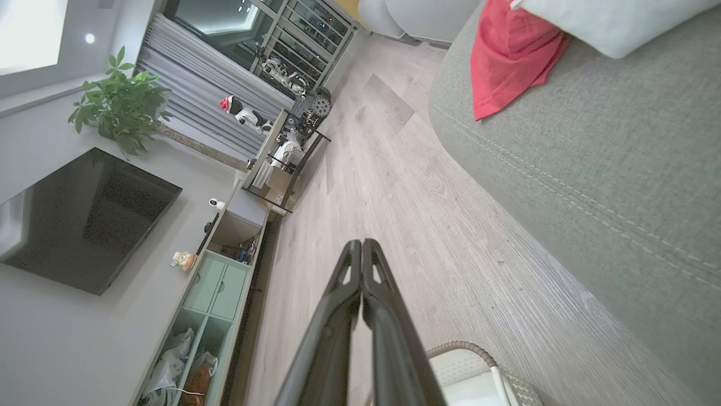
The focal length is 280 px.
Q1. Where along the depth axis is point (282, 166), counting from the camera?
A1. 2.75 m.

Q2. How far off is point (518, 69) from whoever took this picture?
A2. 0.25 m.

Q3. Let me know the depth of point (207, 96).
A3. 3.41 m.

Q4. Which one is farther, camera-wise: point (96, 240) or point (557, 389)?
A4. Point (96, 240).

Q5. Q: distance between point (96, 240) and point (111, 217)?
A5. 0.22 m.

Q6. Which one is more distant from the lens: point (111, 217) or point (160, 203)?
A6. Point (160, 203).

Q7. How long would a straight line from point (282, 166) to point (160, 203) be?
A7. 1.05 m.

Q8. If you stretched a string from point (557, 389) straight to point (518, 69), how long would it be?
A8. 0.47 m.

